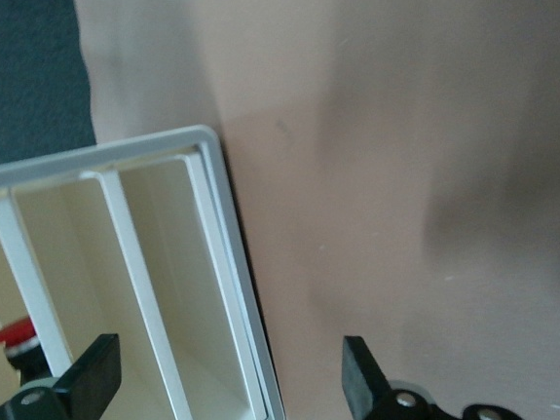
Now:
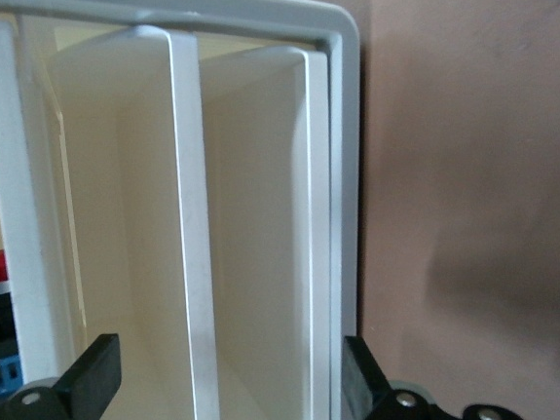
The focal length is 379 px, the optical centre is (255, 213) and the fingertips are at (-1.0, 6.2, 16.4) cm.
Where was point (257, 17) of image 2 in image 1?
[150, 149]
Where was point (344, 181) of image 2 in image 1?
[227, 225]
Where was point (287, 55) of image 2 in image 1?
[175, 160]
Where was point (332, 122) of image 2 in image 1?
[212, 190]
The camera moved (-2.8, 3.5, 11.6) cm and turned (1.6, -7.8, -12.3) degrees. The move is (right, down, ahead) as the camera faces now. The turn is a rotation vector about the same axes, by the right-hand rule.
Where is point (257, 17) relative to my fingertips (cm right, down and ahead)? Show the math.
Same point in image 1: (150, 149)
Lens distortion: small
Without the rotation = (150, 149) rotated by (-1.6, 7.8, 12.3) degrees = (218, 146)
Shift in y = 146 - 17 = 129 px
Pixels from centre = 146 - 213 = -67 px
Depth = (focal length × move down - pixels from centre × move ahead) / shift = (379 × 3.5 - (-67) × 11.6) / 129 = (1326.5 - (-777.2)) / 129 = 2103.7 / 129 = 16.3 cm
Right of the camera = (x - centre x) × depth / focal length = (257 - 255) × 16.3 / 379 = 0.1 cm
Down from the camera = (y - centre y) × depth / focal length = (17 - 213) × 16.3 / 379 = -8.4 cm
From the fingertips = (right, down, depth) - fingertips = (0.1, -8.4, 16.3) - (-1.0, 6.2, 16.4) = (1.1, -14.6, -0.1) cm
Between the fingers? no
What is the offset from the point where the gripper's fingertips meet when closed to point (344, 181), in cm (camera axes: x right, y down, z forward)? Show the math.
Same point in image 1: (227, 225)
Lens distortion: small
Without the rotation = (227, 225) rotated by (-1.6, 7.8, 12.3) degrees = (275, 235)
Shift in x = 275 - 344 = -69 px
Pixels from centre = 275 - 255 = 20 px
Depth = (focal length × move right - pixels from centre × move ahead) / shift = (379 × (-2.8) - 20 × 11.6) / (-69) = (-1061.2 - 232) / (-69) = -1293.2 / (-69) = 18.7 cm
Right of the camera = (x - centre x) × depth / focal length = (344 - 255) × 18.7 / 379 = 4.4 cm
Down from the camera = (y - centre y) × depth / focal length = (181 - 213) × 18.7 / 379 = -1.6 cm
From the fingertips = (right, down, depth) - fingertips = (4.4, -1.6, 18.7) - (-1.0, 6.2, 16.4) = (5.4, -7.8, 2.3) cm
Between the fingers? no
